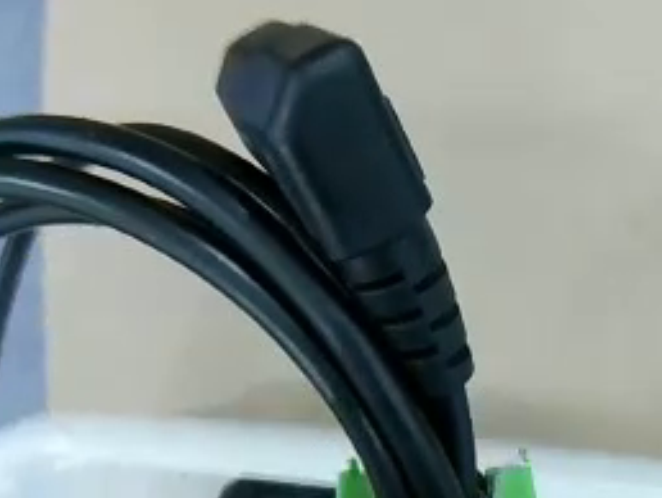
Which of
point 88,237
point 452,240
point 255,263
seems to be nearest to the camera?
point 255,263

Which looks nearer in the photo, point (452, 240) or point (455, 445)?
point (455, 445)

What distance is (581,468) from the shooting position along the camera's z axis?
28.0 cm

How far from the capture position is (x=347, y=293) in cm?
12.4

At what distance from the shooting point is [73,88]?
0.433 m

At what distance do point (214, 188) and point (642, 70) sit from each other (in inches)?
11.19

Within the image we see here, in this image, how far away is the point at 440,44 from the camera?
38.4 cm

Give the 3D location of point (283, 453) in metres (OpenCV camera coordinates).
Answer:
(-0.016, 0.067, 0.300)

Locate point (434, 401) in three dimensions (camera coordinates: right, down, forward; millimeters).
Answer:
(14, 21, 127)

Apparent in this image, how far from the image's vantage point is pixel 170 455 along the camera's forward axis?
309 mm

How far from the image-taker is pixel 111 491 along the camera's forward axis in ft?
1.338

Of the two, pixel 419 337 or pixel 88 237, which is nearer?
pixel 419 337

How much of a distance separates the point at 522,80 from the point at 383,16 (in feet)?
0.216

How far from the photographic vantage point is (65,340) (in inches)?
17.37

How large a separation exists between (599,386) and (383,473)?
26.9 centimetres

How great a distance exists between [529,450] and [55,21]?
0.298m

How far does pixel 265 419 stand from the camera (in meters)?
0.414

